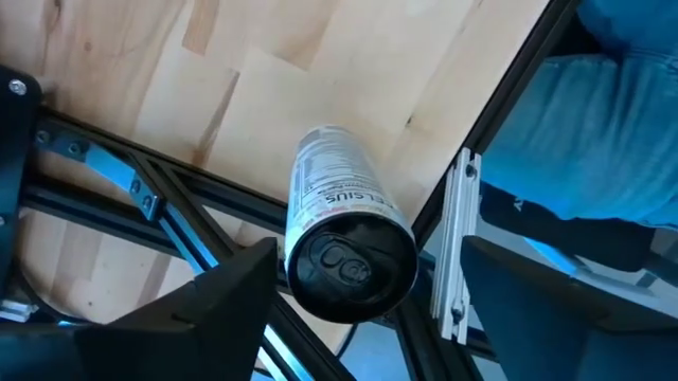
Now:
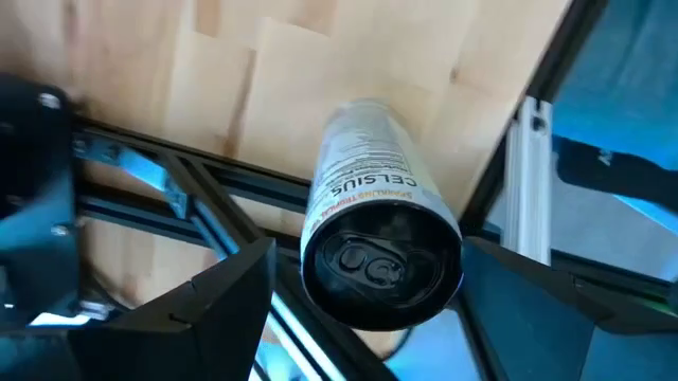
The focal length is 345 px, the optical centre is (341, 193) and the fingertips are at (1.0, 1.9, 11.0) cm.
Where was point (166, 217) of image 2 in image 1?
[124, 218]
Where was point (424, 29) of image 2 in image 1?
[391, 76]
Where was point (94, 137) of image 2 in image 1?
[60, 129]
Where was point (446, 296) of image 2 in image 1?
[397, 295]
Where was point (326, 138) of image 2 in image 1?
[306, 156]
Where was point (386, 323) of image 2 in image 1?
[346, 317]
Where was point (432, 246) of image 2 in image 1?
[395, 254]
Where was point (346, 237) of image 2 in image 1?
[331, 238]
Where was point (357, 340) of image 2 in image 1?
[317, 340]
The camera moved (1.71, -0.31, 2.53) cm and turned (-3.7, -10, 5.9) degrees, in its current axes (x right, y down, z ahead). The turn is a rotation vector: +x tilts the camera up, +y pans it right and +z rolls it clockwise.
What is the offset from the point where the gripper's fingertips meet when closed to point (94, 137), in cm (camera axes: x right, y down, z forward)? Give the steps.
Match in image 1: (60, 129)
Lens distortion: small
With the camera's turn undone = (60, 129) rotated by (3.7, 10, -5.9) degrees = (141, 138)
Shift in x = 141 − 94 = 47 px
Pixels from centre = 141 − 341 = -200 px
Depth = (focal length × move right − pixels from centre × move ahead) / shift = (345 × 1.71 − (-200) × 2.53) / 47 = (589.95 − (-506)) / 47 = 1095.95 / 47 = 23.3 cm
Right of the camera ≈ -16.9 cm
Down from the camera ≈ -3.9 cm
Offset = (right, down, depth) − fingertips = (-16.9, -3.9, 23.3) − (1.0, 1.9, 11.0) = (-17.9, -5.8, 12.3) cm
Would the fingertips close on that exact spot? no
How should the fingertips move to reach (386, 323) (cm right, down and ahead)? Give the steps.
Match in image 1: (346, 317)
Lens distortion: small
With the camera's turn undone = (346, 317) rotated by (3.7, 10, -5.9) degrees = (418, 290)
Shift in y = 290 − 323 = -33 px
Pixels from centre = 290 − 193 = 97 px
Depth = (focal length × move down − pixels from centre × move ahead) / shift = (345 × (-0.31) − 97 × 2.53) / (-33) = (-106.95 − 245.41) / (-33) = -352.36 / (-33) = 10.7 cm
Right of the camera = (x − centre x) × depth / focal length = (386 − 341) × 10.7 / 345 = 1.4 cm
Down from the camera = (y − centre y) × depth / focal length = (323 − 193) × 10.7 / 345 = 4.0 cm
Offset = (right, down, depth) − fingertips = (1.4, 4.0, 10.7) − (1.0, 1.9, 11.0) = (0.4, 2.1, -0.3) cm
Would the fingertips close on that exact spot? no
